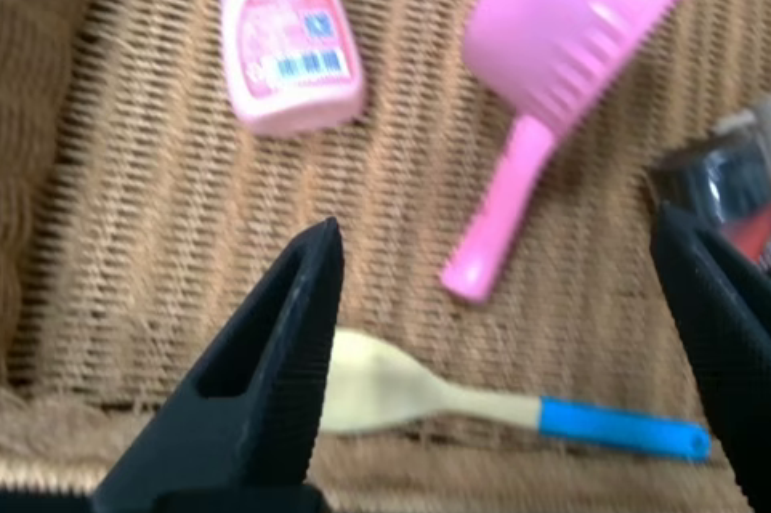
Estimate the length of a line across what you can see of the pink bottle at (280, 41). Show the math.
Physical size ~ 5.0 cm
Edges: (223, 53), (348, 27)
Size in pixels = sqrt((348 - 223)**2 + (53 - 27)**2) = 128 px
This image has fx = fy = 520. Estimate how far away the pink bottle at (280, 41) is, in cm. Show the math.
Distance = focal length * physical size / size in pixels = 520 * 5.0 / 128 = 20.3 cm
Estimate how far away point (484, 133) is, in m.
0.244
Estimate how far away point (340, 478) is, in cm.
16.5
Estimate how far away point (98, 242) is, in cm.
21.3
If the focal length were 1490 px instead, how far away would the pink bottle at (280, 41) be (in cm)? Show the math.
Distance = focal length * physical size / size in pixels = 1490 * 5.0 / 128 = 58.2 cm
